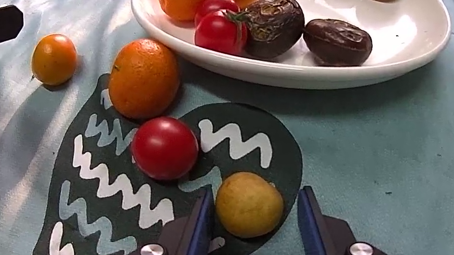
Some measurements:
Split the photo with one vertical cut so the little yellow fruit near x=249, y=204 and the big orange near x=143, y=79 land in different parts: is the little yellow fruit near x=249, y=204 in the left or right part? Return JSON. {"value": "right"}
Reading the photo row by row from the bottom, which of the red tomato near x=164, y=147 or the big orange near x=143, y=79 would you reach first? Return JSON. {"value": "the red tomato"}
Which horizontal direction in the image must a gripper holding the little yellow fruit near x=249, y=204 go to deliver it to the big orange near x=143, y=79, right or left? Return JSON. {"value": "left"}
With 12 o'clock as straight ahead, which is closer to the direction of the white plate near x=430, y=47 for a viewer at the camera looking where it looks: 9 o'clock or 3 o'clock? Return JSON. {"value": "3 o'clock"}
